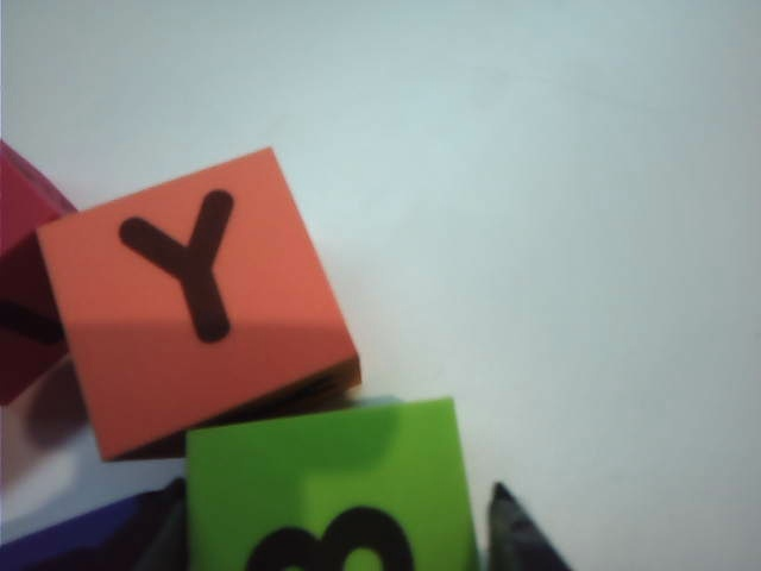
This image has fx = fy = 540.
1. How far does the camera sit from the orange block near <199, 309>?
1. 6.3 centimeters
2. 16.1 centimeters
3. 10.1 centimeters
3
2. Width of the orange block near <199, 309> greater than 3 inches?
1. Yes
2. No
2
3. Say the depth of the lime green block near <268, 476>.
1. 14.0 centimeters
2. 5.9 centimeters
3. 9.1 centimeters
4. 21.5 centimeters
3
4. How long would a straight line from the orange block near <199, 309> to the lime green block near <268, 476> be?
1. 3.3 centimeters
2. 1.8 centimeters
1
